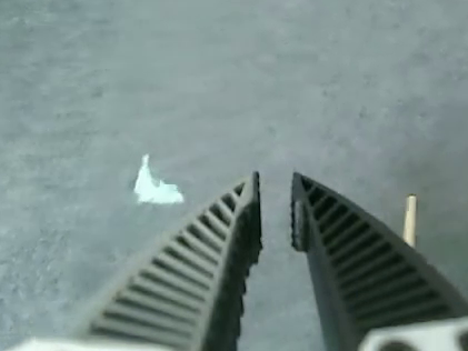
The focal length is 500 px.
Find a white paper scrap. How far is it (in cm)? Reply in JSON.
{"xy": [155, 189], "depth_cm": 35.1}
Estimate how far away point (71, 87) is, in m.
0.398
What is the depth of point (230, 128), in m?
0.370
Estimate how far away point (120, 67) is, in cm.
40.4
